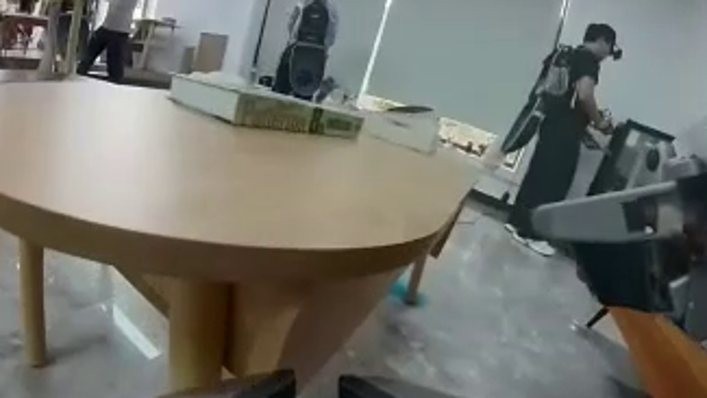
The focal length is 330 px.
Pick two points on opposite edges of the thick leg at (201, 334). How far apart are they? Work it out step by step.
Real size ~ 3.4 cm
Edges: (170, 334), (227, 334)
Apparent size = 227 - 170 = 57 px
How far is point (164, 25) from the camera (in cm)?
429.1
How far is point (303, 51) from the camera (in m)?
2.327
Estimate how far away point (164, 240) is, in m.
0.103
